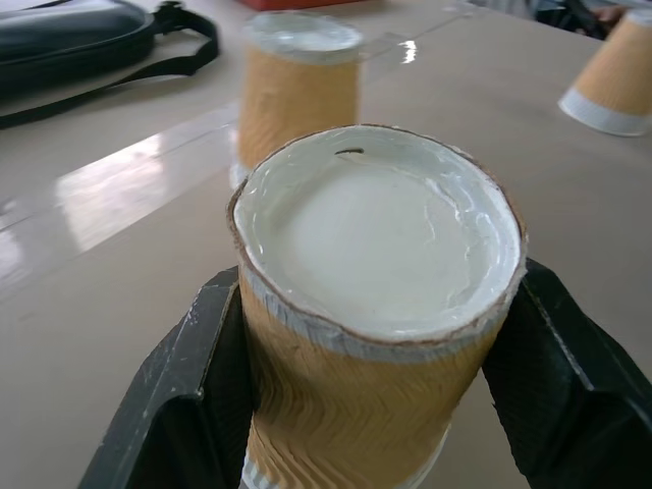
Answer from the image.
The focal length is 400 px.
Query: More than 0.1 m between the camera and the surface at (x=139, y=378)?
Result: nope
Query: More than 0.12 m between the camera and the surface at (x=495, y=288)?
Result: nope
Query: More than 0.081 m between the camera and the surface at (x=36, y=315)?
Result: yep
Query: More than 0.03 m between the camera and the surface at (x=591, y=331)?
Result: yep
Query: More than 0.1 m between the camera and the surface at (x=333, y=22)?
Result: yep
Query: More than 0.7 m between the camera and the surface at (x=142, y=20)?
Result: nope
